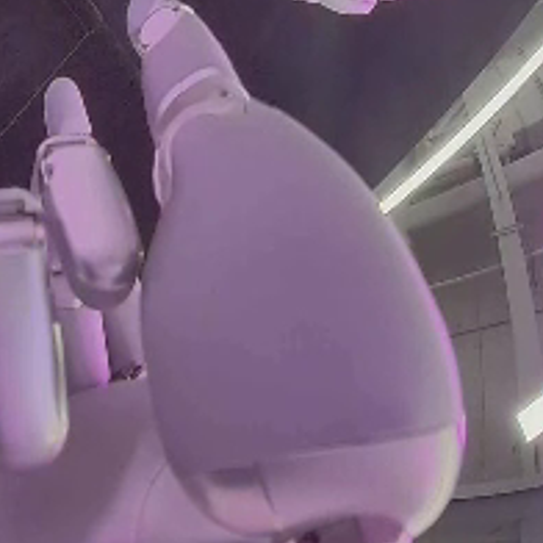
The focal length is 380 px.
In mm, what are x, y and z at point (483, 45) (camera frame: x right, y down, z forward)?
(775, -563, 1125)

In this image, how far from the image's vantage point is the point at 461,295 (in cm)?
273.4

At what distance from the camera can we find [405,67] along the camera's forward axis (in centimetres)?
112.2

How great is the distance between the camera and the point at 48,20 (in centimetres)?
72.0

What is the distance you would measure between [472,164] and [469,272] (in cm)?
62.2

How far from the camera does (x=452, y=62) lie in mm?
1139

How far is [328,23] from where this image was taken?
3.219ft

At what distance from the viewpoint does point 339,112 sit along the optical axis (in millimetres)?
1185

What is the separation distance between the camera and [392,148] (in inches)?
52.00

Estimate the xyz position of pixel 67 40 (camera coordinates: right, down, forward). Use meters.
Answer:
(-0.522, -0.475, 0.786)

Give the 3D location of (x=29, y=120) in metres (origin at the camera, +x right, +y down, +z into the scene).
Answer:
(-0.579, -0.275, 0.734)

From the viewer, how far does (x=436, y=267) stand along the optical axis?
2.718m

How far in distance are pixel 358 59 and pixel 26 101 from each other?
0.961m

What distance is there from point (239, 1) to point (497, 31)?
92.3 cm

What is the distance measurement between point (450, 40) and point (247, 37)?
680 millimetres

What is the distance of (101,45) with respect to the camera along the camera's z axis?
890mm
